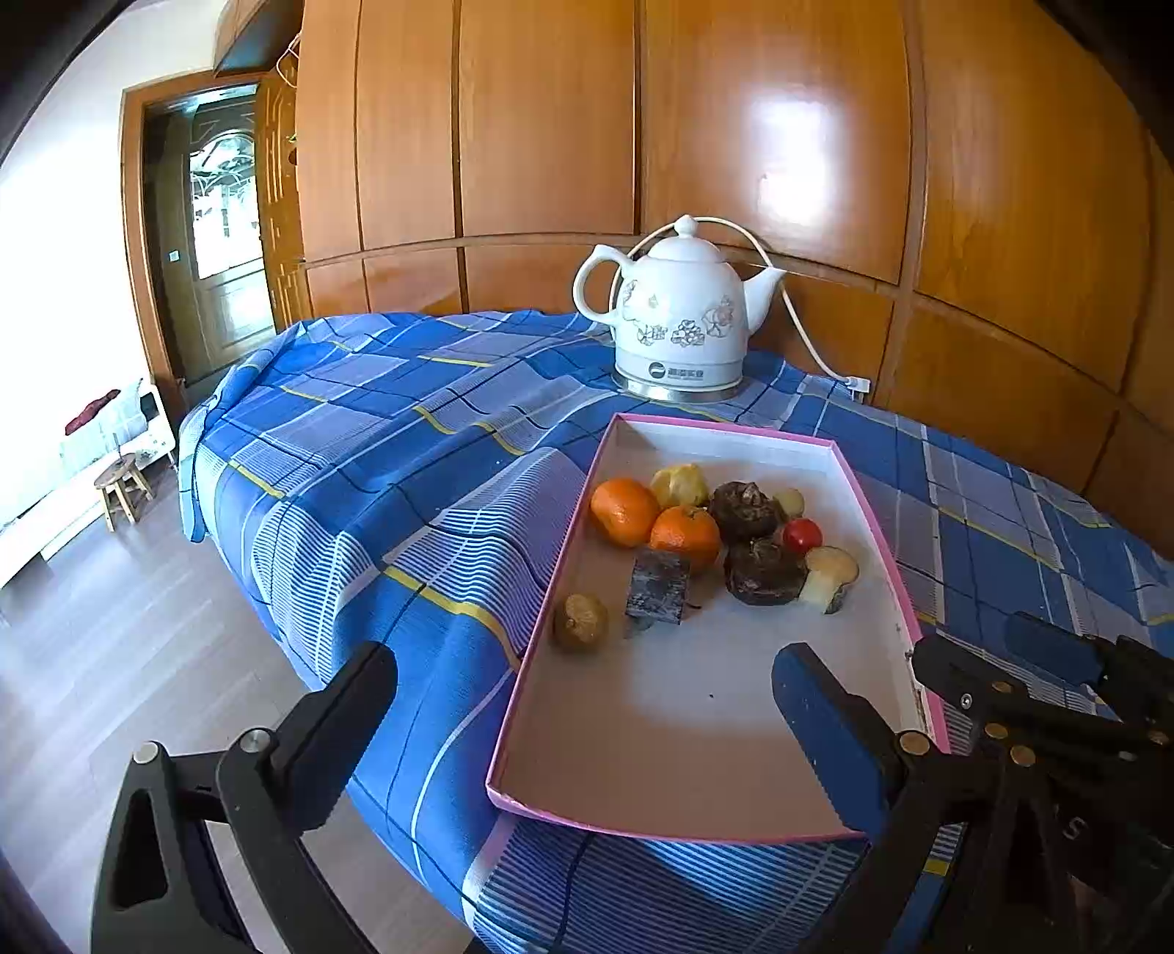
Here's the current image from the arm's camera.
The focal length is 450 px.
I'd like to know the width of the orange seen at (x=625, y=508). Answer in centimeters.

3.8 centimeters, roughly.

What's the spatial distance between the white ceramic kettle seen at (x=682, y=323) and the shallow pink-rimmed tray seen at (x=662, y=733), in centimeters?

It's about 37.3 centimeters.

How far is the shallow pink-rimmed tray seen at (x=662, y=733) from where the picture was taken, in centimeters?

Looks like 17.8 centimeters.

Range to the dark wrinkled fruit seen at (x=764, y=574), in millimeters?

I'd say 224 millimeters.

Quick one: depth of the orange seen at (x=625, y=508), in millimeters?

Around 254 millimeters.

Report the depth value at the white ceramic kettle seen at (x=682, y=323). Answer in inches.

Its depth is about 16.2 inches.

